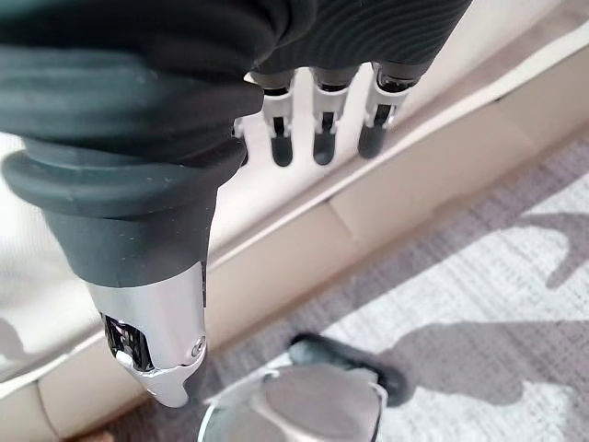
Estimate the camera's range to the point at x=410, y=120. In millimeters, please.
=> Somewhere near 308 mm.
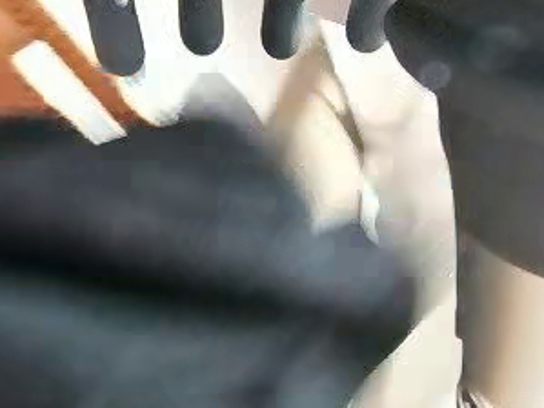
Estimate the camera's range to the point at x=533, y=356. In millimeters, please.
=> Somewhere near 90 mm.
